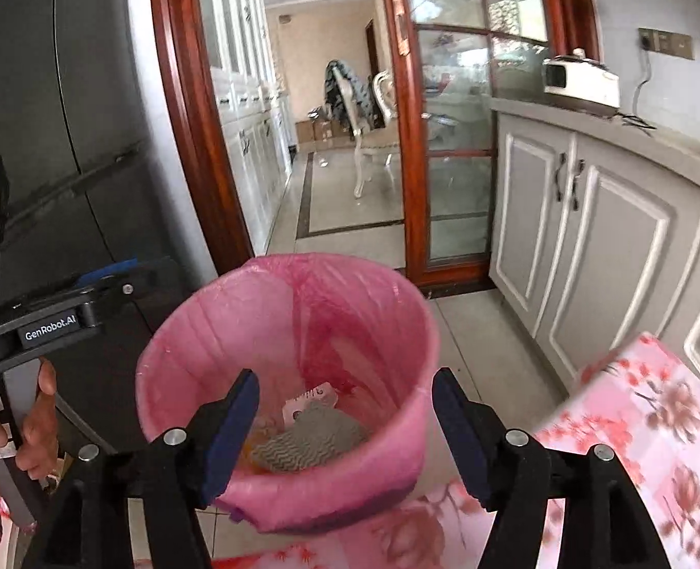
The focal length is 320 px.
true distance the cloth at (312, 438) to the surface at (546, 346): 0.828 meters
the cloth at (312, 438) or the surface at (582, 406) in front: The surface at (582, 406)
direct distance the surface at (582, 406)–the surface at (402, 324): 0.184 meters
the surface at (342, 25) observed depth: 3.961 meters
